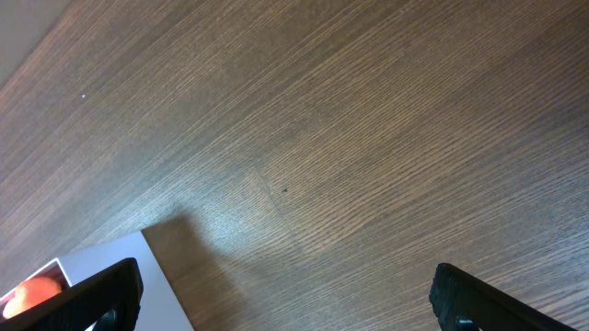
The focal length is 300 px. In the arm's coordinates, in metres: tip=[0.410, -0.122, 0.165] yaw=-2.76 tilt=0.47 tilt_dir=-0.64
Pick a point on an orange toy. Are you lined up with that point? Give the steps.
Orange toy: pixel (38, 289)
Spot straight below the gripper: (344, 197)
Error right in the image ≈ -0.263 m
Error up in the image ≈ -0.084 m
Image right, in the arm's axes = (cos(yaw), sin(yaw)) = (cos(-2.76), sin(-2.76)) = (-0.928, -0.372)
Image up, in the arm's axes = (-sin(yaw), cos(yaw)) = (0.372, -0.928)
Move = error right · image right + error up · image up = -0.263 · (-0.928, -0.372) + (-0.084) · (0.372, -0.928) = (0.213, 0.176) m
New position = tip + move = (0.410, -0.122) + (0.213, 0.176) = (0.623, 0.054) m
Distance to move = √(0.213² + 0.176²) = 0.276 m
Lined up (within 0.02 m)? 0.276 ≥ 0.02, so no
